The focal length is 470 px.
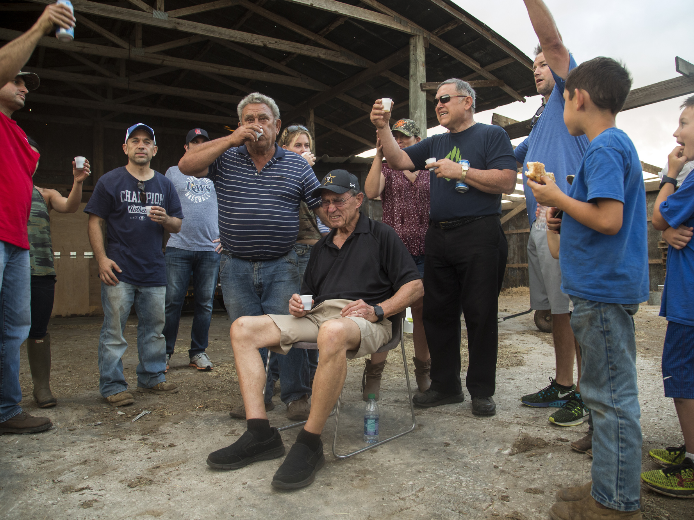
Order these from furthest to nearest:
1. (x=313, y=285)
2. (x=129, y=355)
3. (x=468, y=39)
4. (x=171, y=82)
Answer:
(x=171, y=82) > (x=468, y=39) > (x=129, y=355) > (x=313, y=285)

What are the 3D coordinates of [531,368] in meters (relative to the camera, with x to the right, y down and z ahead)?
(1.70, 1.00, 4.38)

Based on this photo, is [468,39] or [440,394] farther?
[468,39]

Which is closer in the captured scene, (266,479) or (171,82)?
(266,479)

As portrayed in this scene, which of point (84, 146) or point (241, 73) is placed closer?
point (241, 73)

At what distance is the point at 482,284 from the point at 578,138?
107 centimetres

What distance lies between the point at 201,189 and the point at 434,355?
3.14 meters

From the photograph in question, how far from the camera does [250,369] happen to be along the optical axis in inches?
100

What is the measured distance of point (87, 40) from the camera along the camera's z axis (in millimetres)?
9989

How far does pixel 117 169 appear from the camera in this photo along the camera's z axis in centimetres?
387

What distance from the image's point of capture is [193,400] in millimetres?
3648

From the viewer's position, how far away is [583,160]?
6.22 ft

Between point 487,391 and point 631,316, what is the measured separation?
4.64ft

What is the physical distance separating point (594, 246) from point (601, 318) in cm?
28

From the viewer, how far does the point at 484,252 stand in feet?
10.1

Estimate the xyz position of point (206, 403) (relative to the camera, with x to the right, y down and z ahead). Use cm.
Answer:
(-106, 108, 356)

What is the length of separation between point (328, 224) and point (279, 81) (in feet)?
26.3

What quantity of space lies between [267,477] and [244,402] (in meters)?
0.44

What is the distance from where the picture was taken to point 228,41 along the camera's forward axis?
31.2ft

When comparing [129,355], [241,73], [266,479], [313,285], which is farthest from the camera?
[241,73]

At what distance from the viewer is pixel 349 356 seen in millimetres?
2521

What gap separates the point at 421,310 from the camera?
3.84 m

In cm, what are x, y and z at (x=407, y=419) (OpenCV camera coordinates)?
(39, 104, 309)
